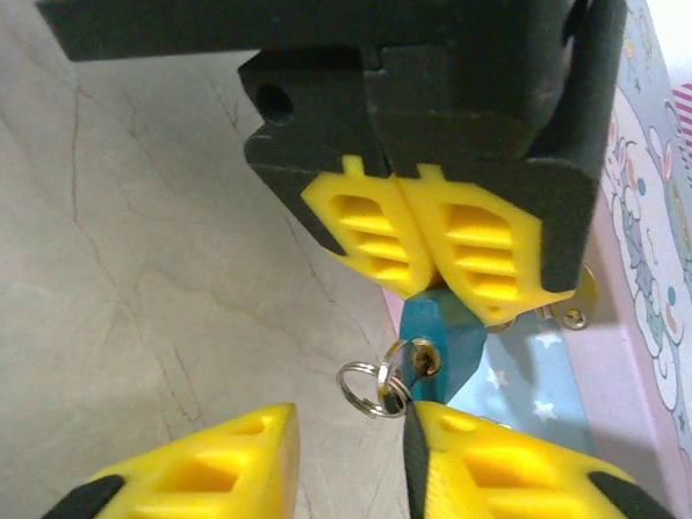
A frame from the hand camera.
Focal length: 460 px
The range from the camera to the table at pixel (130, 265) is ten centimetres.
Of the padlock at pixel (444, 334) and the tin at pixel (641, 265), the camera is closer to the padlock.
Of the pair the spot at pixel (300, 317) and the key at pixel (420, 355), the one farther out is the spot at pixel (300, 317).
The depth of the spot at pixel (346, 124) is six centimetres.
